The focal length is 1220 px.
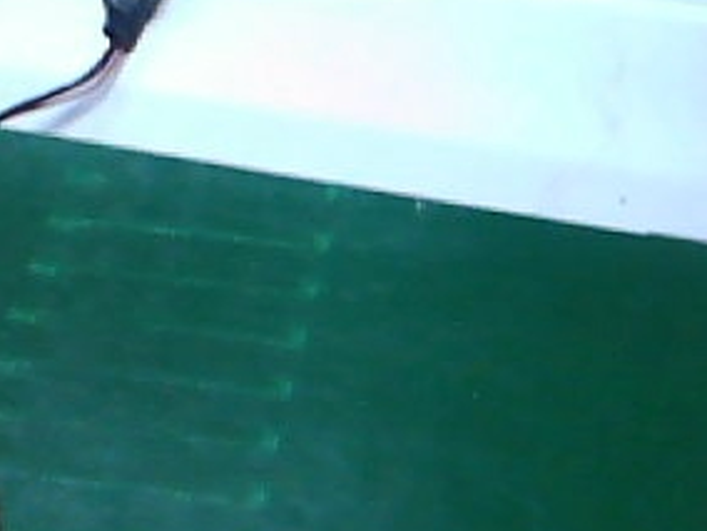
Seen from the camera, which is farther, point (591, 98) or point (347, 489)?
point (591, 98)

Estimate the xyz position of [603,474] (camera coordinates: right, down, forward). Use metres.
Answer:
(0.061, 0.050, 0.306)

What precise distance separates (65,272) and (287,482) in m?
0.086

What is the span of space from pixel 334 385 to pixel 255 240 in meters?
0.049

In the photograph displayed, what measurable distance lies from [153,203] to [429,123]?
13.5 cm

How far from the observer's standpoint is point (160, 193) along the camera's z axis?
13.77 inches

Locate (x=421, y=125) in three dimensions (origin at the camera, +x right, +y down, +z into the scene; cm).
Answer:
(2.5, -5.1, 44.8)

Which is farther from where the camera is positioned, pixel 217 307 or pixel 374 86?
pixel 374 86

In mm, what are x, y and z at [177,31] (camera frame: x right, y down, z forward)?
(-69, -91, 472)

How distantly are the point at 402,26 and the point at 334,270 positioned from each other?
0.551 ft

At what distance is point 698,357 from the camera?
0.322 metres

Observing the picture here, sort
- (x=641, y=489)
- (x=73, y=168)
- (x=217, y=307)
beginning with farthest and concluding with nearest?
(x=73, y=168) → (x=217, y=307) → (x=641, y=489)

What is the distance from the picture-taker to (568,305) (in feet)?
1.083

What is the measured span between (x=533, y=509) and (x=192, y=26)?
0.252 metres

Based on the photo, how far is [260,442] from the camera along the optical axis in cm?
31.3

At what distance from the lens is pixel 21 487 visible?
12.12 inches

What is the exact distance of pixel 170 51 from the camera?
46.7 cm

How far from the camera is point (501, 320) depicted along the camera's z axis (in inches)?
12.93

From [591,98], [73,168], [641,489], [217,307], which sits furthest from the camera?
[591,98]

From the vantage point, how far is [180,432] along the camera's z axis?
31.5 cm

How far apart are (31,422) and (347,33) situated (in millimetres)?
218

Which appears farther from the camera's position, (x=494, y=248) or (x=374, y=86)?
(x=374, y=86)

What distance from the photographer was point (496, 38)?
470 millimetres
